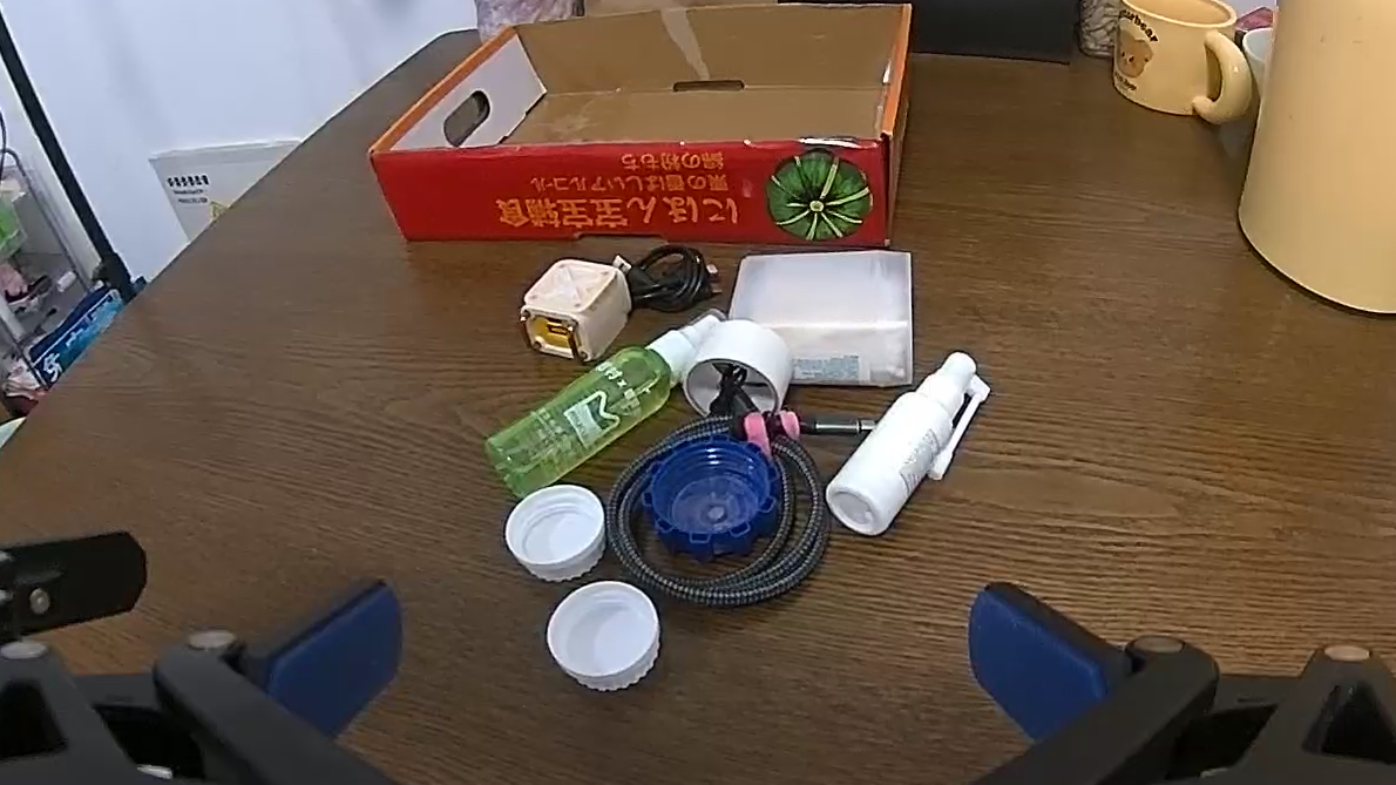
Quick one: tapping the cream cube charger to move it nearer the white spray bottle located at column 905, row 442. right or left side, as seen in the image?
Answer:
left
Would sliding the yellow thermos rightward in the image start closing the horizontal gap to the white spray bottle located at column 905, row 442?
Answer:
no
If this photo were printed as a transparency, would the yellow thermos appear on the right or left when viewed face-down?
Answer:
left
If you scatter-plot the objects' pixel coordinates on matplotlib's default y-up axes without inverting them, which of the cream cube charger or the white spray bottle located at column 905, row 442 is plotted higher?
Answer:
the white spray bottle
